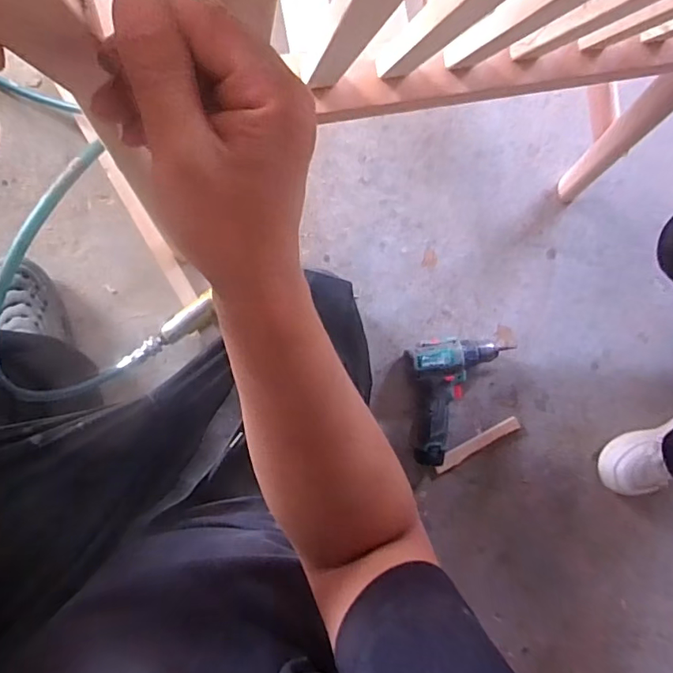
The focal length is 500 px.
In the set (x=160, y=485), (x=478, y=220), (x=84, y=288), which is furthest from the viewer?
(x=478, y=220)

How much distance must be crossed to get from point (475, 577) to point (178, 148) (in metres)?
0.895

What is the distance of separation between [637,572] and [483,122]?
842 millimetres

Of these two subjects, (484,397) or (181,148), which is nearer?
(181,148)

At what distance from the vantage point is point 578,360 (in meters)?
0.914

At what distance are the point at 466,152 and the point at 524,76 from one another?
380mm

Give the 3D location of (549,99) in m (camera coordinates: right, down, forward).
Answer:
(0.371, -0.412, 0.858)

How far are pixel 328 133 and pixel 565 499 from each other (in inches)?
29.80

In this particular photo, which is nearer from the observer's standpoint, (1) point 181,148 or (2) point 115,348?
(1) point 181,148

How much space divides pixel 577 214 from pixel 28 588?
0.940 m

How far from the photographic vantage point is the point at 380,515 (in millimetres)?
321

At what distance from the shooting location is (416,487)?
2.872 ft

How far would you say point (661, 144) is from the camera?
3.002 ft

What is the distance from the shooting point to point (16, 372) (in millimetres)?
608

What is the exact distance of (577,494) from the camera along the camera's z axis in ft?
2.889

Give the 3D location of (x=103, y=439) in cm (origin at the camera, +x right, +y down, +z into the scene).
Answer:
(-21.3, 9.4, 45.3)

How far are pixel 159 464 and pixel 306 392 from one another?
0.927 ft

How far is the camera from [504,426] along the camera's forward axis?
87.7cm

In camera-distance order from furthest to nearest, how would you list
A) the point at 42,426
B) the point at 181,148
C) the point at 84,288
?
the point at 84,288 → the point at 42,426 → the point at 181,148

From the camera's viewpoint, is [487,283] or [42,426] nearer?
[42,426]

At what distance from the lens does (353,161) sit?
0.820m

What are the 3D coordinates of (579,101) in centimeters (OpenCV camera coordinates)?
(41.9, -40.5, 85.0)

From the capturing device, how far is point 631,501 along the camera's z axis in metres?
0.881
